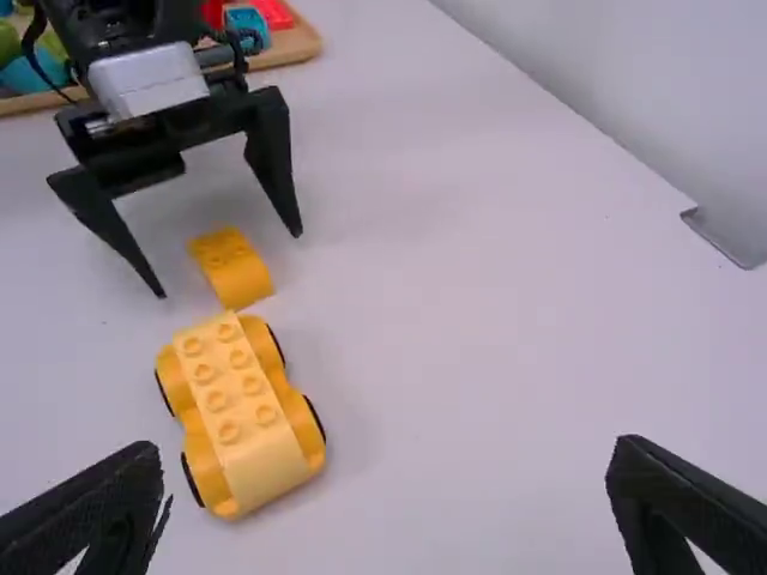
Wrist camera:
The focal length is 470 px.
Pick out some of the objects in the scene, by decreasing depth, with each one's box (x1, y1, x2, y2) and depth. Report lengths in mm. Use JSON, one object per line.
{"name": "wooden tray", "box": [0, 2, 322, 117], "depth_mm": 504}
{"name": "blue toy block", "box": [225, 6, 272, 53], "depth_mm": 480}
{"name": "orange toy block", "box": [188, 226, 274, 310], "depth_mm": 283}
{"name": "yellow toy car", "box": [156, 311, 326, 519], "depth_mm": 196}

